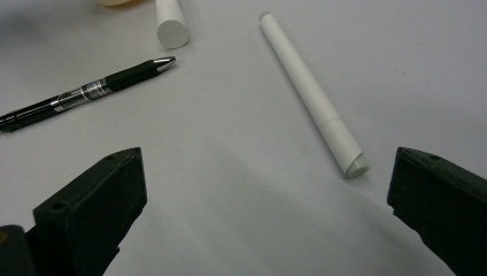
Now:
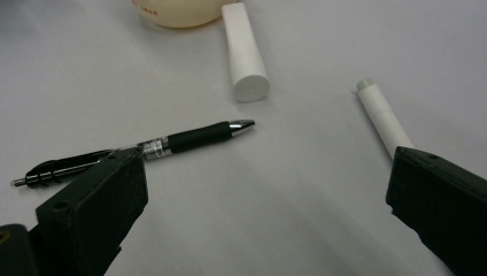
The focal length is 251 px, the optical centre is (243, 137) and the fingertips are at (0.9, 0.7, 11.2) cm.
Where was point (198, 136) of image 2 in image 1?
[130, 74]
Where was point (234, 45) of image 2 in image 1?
[160, 4]
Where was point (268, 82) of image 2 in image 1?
[186, 28]
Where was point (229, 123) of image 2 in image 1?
[153, 60]
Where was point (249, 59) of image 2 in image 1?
[168, 10]
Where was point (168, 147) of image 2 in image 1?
[107, 86]
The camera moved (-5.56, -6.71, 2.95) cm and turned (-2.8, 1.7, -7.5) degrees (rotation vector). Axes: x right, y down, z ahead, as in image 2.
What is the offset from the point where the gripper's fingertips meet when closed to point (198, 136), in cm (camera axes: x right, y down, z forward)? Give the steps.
In image 1: (130, 74)
Lens distortion: small
Without the rotation = (130, 74) rotated by (2.8, -1.7, 7.5) degrees = (129, 45)
Parallax in y = 45 − 136 = -91 px
Pixels from centre = 45 − 137 = -92 px
Depth = (focal length × move down − pixels from centre × move ahead) / parallax = (251 × (-6.71) − (-92) × 2.95) / (-91) = (-1684.21 − (-271.4)) / (-91) = -1412.81 / (-91) = 15.5 cm
Right of the camera = (x − centre x) × depth / focal length = (198 − 243) × 15.5 / 251 = -2.8 cm
Down from the camera = (y − centre y) × depth / focal length = (136 − 137) × 15.5 / 251 = -0.1 cm
Offset = (right, down, depth) − fingertips = (-2.8, -0.1, 15.5) − (0.9, 0.7, 11.2) = (-3.7, -0.8, 4.3) cm
If I closed now, would that point be between the fingertips? no
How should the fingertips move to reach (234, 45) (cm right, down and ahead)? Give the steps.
In image 1: (160, 4)
Lens distortion: small
Without the rotation = (160, 4) rotated by (2.8, -1.7, 7.5) degrees = (169, -24)
Parallax in y = -24 − 45 = -69 px
Pixels from centre = -24 − 137 = -161 px
Depth = (focal length × move down − pixels from centre × move ahead) / parallax = (251 × (-6.71) − (-161) × 2.95) / (-69) = (-1684.21 − (-474.95)) / (-69) = -1209.26 / (-69) = 17.5 cm
Right of the camera = (x − centre x) × depth / focal length = (234 − 243) × 17.5 / 251 = -0.6 cm
Down from the camera = (y − centre y) × depth / focal length = (45 − 137) × 17.5 / 251 = -6.4 cm
Offset = (right, down, depth) − fingertips = (-0.6, -6.4, 17.5) − (0.9, 0.7, 11.2) = (-1.5, -7.1, 6.3) cm
If I closed now, would that point be between the fingertips? no
